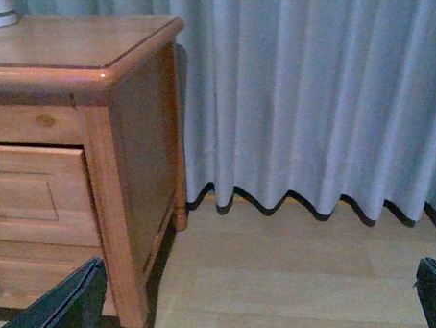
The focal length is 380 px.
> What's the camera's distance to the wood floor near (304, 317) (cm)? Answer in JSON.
{"value_cm": 73.6}
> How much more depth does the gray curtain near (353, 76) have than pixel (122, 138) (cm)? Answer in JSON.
{"value_cm": 35.7}
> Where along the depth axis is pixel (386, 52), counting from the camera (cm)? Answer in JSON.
{"value_cm": 82.9}
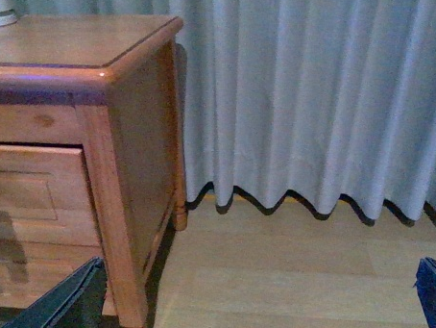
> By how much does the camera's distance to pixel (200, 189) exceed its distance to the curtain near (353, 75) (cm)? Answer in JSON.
{"value_cm": 21.5}
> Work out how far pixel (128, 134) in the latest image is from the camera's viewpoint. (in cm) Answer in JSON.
{"value_cm": 50.7}
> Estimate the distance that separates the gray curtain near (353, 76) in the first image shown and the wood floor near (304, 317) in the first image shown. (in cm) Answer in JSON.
{"value_cm": 52.1}
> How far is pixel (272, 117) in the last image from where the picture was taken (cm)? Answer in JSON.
{"value_cm": 90.5}
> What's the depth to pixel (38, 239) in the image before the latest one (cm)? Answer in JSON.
{"value_cm": 53.5}
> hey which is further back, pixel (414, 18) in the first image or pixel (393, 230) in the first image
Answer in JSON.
{"value": "pixel (393, 230) in the first image"}
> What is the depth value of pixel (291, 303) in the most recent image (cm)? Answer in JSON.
{"value_cm": 76.6}
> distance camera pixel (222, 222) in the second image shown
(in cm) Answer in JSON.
{"value_cm": 100.7}
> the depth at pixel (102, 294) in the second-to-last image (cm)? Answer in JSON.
{"value_cm": 10.0}
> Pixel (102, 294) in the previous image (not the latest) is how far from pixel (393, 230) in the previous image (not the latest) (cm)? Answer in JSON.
{"value_cm": 100.0}
